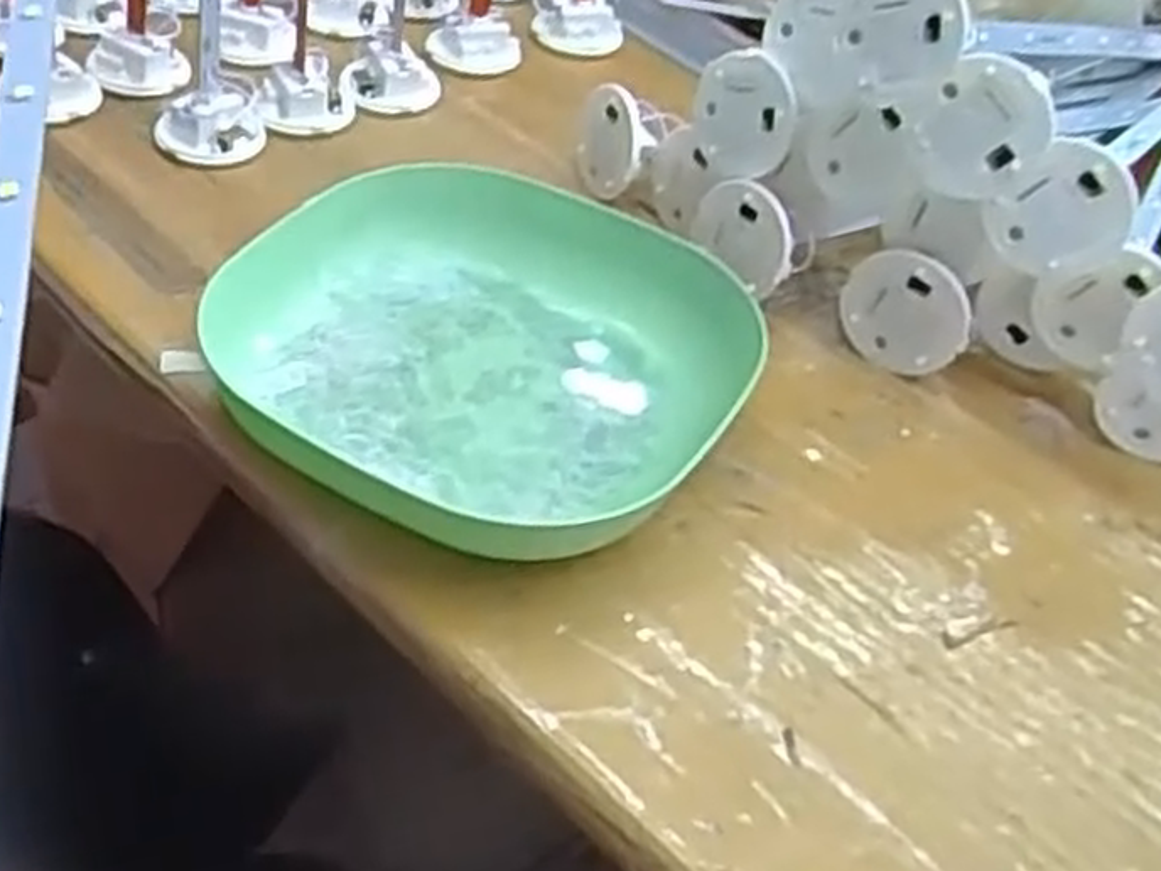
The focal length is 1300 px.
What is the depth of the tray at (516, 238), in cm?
37.5
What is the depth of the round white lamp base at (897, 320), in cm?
39.7
